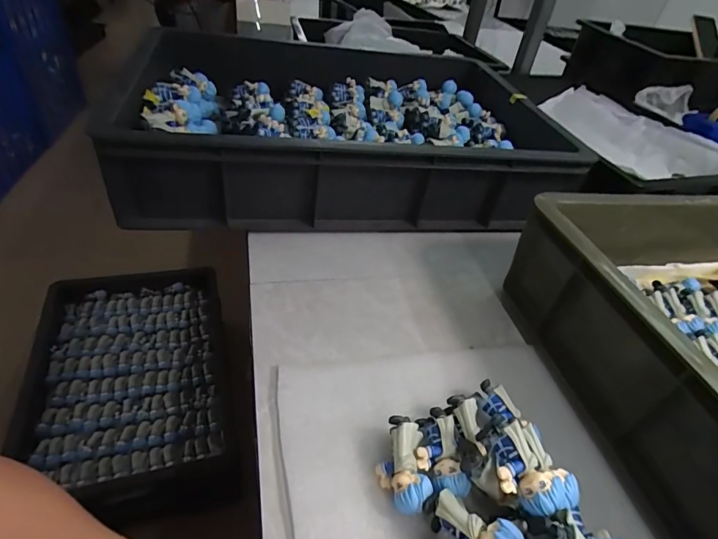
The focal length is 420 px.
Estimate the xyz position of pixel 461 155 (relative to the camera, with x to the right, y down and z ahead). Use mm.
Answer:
(119, -133, 489)

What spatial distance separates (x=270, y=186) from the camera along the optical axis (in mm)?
475

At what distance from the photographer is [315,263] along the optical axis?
1.619 feet

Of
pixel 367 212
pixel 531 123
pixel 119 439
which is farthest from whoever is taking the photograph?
pixel 119 439

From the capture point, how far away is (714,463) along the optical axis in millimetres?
357

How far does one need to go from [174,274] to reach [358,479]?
1028mm

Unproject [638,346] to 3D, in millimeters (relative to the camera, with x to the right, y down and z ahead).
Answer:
(274, 76, 410)

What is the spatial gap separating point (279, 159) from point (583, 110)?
2.560 feet

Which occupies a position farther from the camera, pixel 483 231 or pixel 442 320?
pixel 483 231

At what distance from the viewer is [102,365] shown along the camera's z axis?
38.05 inches

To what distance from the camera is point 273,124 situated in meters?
0.545

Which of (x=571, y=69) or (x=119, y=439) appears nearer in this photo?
(x=119, y=439)

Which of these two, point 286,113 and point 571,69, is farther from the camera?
point 571,69

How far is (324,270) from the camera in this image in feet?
1.588

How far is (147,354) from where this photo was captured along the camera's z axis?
1.008 meters

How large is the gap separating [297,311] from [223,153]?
179mm

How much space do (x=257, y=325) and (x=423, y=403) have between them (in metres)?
0.173

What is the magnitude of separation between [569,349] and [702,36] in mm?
1165

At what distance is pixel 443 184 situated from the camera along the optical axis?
1.698ft

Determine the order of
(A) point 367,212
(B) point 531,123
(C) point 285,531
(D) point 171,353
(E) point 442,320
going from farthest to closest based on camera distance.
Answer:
(D) point 171,353, (B) point 531,123, (A) point 367,212, (E) point 442,320, (C) point 285,531

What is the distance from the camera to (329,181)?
0.481m

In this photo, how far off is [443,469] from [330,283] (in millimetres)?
234

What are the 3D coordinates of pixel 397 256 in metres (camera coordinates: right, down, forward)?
(0.049, -0.016, 0.528)
